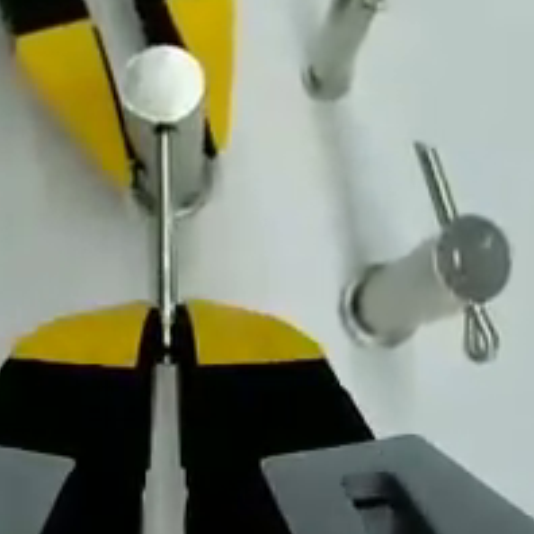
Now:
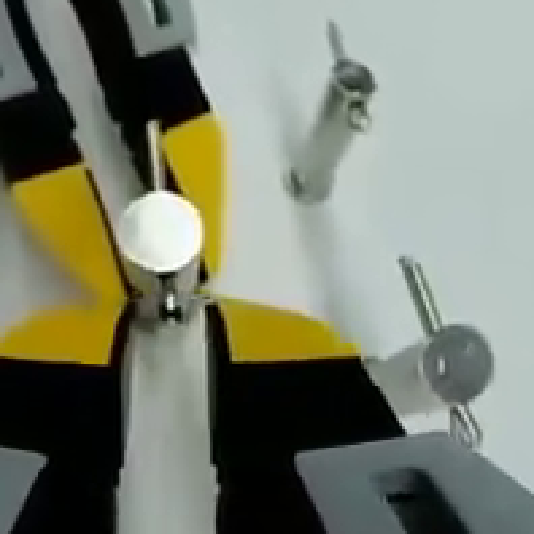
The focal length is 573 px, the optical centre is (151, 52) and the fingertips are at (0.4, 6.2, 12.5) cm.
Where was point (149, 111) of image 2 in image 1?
out of view
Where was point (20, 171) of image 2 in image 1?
[26, 25]
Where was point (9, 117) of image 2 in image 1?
out of view
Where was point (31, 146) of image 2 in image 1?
[39, 5]
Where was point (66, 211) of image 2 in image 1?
[73, 78]
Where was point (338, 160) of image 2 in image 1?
[355, 50]
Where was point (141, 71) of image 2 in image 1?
out of view
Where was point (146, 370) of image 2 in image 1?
[152, 255]
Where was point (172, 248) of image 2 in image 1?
[173, 97]
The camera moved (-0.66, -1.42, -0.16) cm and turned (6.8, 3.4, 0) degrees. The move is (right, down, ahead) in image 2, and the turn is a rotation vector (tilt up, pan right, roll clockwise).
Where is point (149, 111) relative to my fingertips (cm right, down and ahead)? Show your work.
Same point in image 1: out of view, so can't triangulate
Depth ≈ 16.0 cm
Right of the camera = (x - centre x) * depth / focal length = (149 - 151) * 16.0 / 573 = -0.1 cm
Down from the camera = (y - centre y) * depth / focal length = (111 - 52) * 16.0 / 573 = 1.6 cm
From the fingertips = (right, down, depth) - fingertips = (-0.1, 1.6, 16.0) - (0.4, 6.2, 12.5) = (-0.5, -4.6, 3.5) cm
Between the fingers? no
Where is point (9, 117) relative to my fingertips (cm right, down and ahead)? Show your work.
Same point in image 1: out of view, so can't triangulate
Depth ≈ 14.4 cm
Right of the camera = (x - centre x) * depth / focal length = (9 - 151) * 14.4 / 573 = -3.6 cm
Down from the camera = (y - centre y) * depth / focal length = (117 - 52) * 14.4 / 573 = 1.6 cm
From the fingertips = (right, down, depth) - fingertips = (-3.6, 1.6, 14.4) - (0.4, 6.2, 12.5) = (-4.0, -4.6, 1.9) cm
Between the fingers? no
